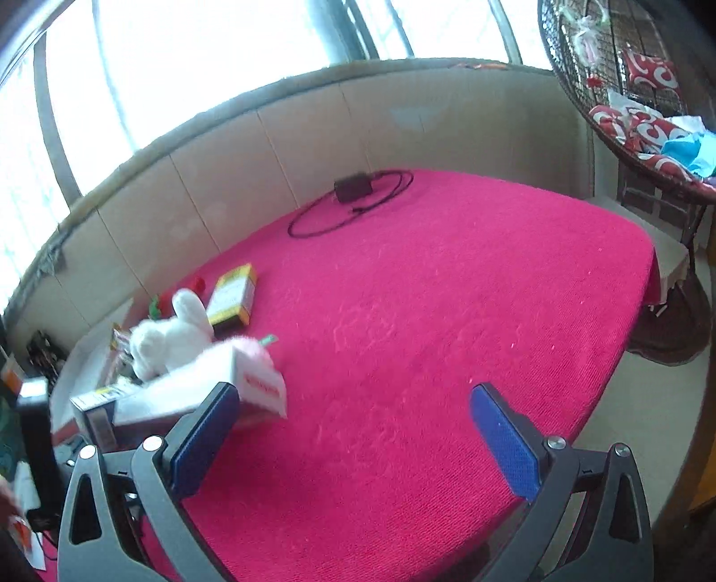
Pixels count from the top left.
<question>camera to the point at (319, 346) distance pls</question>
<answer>Around 233 millimeters.</answer>
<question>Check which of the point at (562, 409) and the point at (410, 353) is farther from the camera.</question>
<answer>It would be the point at (410, 353).</answer>
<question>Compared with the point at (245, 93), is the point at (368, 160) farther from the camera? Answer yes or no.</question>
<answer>Yes</answer>
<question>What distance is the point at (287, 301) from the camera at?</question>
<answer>I'd estimate 303 millimeters.</answer>
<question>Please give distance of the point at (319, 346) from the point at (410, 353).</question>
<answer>About 80 millimeters.</answer>
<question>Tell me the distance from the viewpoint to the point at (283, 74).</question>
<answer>577 millimeters from the camera.</answer>
